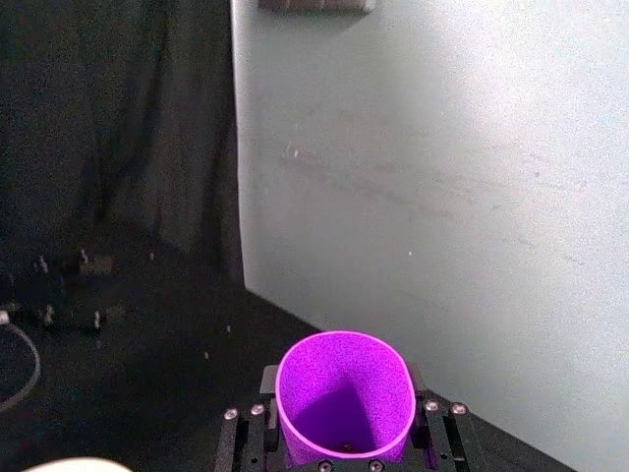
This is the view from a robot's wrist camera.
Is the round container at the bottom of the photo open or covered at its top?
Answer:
Open at the top.
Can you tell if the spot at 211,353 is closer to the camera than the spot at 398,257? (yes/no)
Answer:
Yes
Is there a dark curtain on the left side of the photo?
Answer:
Yes, there is.
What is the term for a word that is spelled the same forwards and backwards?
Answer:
Such a word is called a palindrome.
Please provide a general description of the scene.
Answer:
A bright purple cup is held by a black gripper at the bottom of the view. Behind it are a dark surface, a black curtain on the left and a large pale grey panel on the right. Part of a white, rounded object is visible at the lower left edge.
